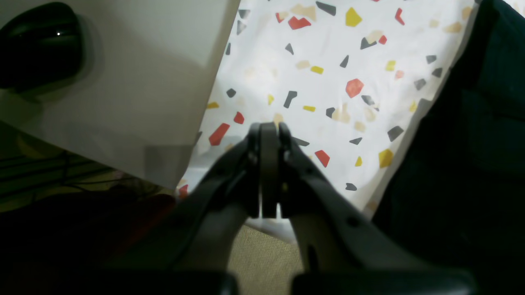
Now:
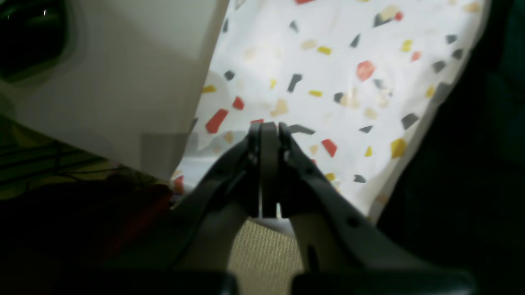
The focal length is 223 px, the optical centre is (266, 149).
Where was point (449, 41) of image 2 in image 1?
[429, 60]
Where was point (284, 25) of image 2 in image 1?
[280, 48]
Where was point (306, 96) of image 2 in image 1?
[300, 111]
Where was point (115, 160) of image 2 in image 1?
[122, 170]
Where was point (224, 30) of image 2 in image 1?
[227, 53]
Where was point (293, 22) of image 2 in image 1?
[289, 45]
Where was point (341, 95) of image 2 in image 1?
[332, 110]
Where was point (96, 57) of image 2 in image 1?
[109, 75]
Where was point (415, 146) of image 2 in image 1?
[401, 157]
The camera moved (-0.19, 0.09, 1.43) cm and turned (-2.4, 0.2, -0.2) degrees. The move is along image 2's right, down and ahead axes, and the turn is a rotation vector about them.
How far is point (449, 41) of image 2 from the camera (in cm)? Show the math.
In image 1: (429, 60)
Lens distortion: small
With the camera's turn undone = (429, 60) rotated by (2.4, -0.2, 0.2) degrees = (431, 50)
Disparity in x = 431 - 449 = -18 px
Pixels from centre = 431 - 266 = 165 px
Depth = (focal length * move right - pixels from centre * move ahead) / disparity = (223 * (-0.19) - 165 * 1.43) / (-18) = (-42.37 - 235.95) / (-18) = -278.32 / (-18) = 15.5 cm
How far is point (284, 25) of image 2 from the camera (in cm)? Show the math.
In image 1: (280, 48)
Lens distortion: small
With the camera's turn undone = (280, 48) rotated by (2.4, -0.2, 0.2) degrees = (280, 37)
Disparity in y = 37 - 25 = 12 px
Pixels from centre = 37 - 149 = -112 px
Depth = (focal length * move down - pixels from centre * move ahead) / disparity = (223 * 0.09 - (-112) * 1.43) / 12 = (20.07 - (-160.16)) / 12 = 180.23 / 12 = 15.0 cm
